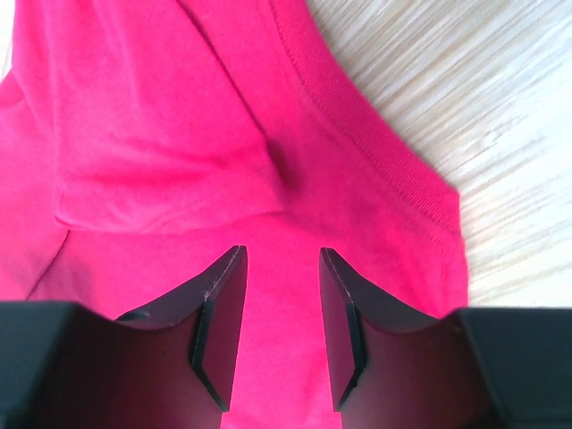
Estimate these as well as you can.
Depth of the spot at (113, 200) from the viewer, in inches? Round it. 8
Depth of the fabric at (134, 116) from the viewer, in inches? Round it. 8
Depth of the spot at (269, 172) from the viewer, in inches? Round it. 7
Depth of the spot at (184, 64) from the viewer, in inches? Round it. 7
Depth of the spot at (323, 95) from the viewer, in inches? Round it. 6
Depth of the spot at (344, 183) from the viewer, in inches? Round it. 6
